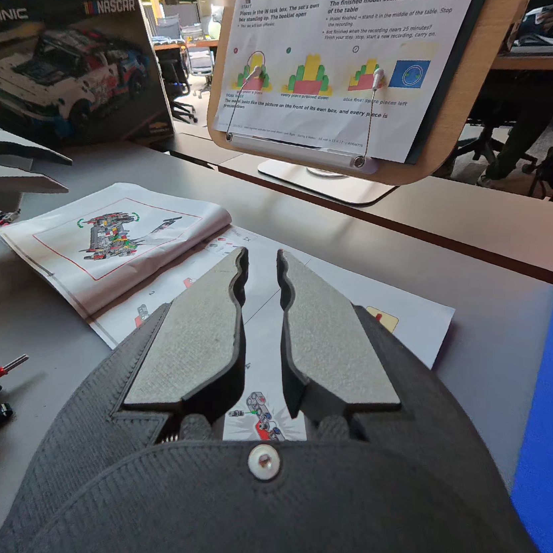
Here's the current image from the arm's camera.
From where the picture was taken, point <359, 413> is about 6.4 cm away.
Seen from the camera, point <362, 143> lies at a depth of 29.9 cm.
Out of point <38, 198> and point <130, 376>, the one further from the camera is point <38, 198>.
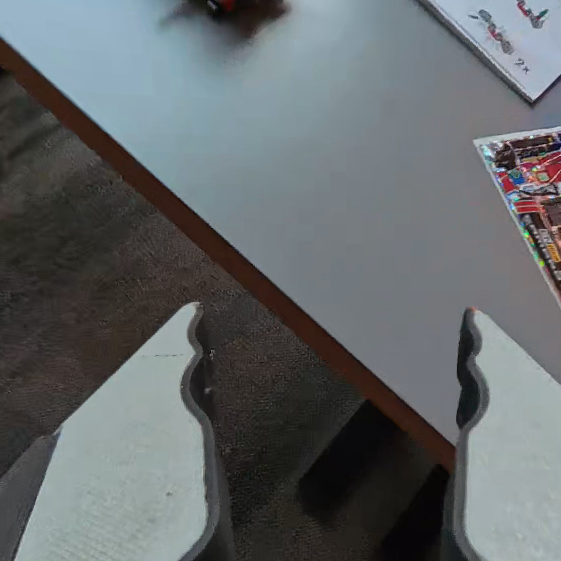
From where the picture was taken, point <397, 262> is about 36.5 cm away.
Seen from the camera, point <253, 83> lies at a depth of 40.6 cm.
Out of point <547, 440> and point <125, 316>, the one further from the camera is point <125, 316>.
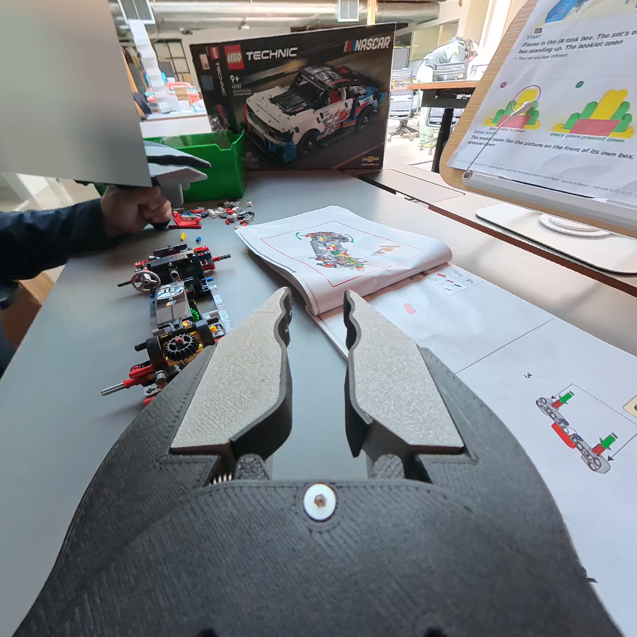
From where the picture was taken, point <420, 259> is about 30.5 cm away.
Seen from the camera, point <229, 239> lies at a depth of 42.8 cm.
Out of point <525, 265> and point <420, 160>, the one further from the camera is point <420, 160>.
